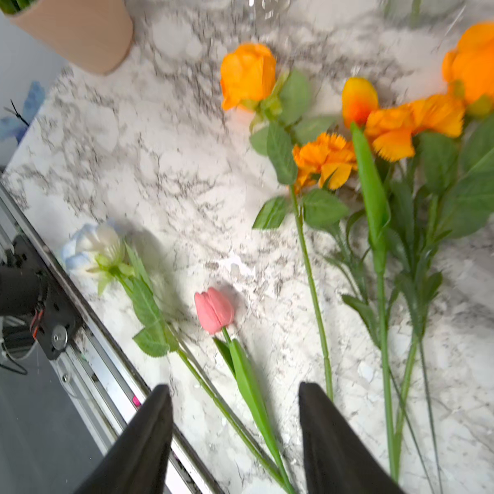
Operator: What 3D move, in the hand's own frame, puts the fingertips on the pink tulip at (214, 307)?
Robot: Using the gripper's own axes, the move from the fingertips to the pink tulip at (214, 307) is 1.6 centimetres to the left, 8.6 centimetres down and 15.7 centimetres forward.
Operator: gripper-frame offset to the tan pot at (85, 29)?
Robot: Approximately 18.3 centimetres to the left, 15.8 centimetres up and 35.6 centimetres forward.
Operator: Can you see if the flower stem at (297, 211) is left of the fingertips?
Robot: Nope
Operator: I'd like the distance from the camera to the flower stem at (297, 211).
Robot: 26.9 centimetres from the camera.
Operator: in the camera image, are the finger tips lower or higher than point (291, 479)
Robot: The finger tips are higher in the camera image.
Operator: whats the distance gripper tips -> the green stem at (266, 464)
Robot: Distance is 22.3 centimetres.
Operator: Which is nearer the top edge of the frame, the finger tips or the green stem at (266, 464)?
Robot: The finger tips are nearer the top of the frame than the green stem at (266, 464).
